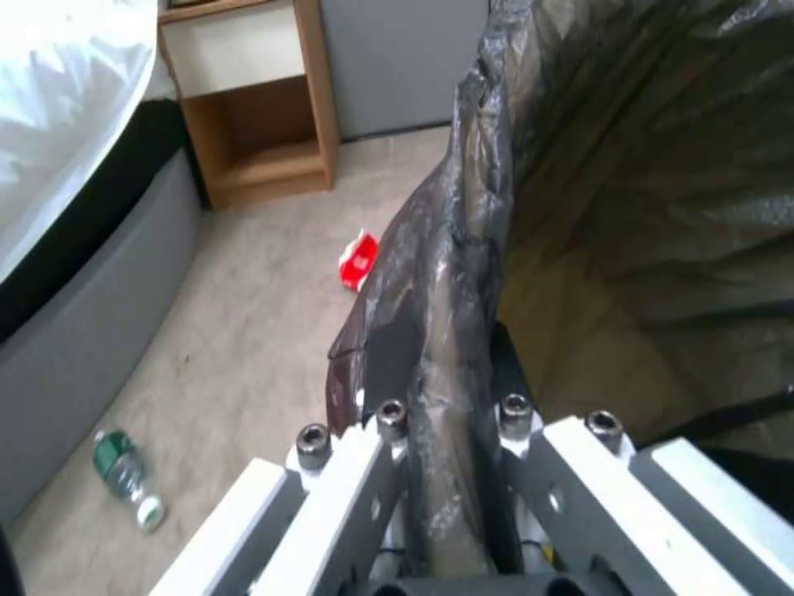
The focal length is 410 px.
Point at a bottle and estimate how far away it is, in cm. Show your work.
Location: (120, 466)
Edge pixels: (111, 491), (145, 467)
Span in pixels = sqrt((145 - 111)^2 + (491 - 467)^2) = 42 px
Actual span: about 6.0 cm
Distance = focal length * actual span / span in pixels = 410 * 6.0 / 42 = 58.6 cm
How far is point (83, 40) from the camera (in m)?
0.78
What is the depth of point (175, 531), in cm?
60.5
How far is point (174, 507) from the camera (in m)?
0.63
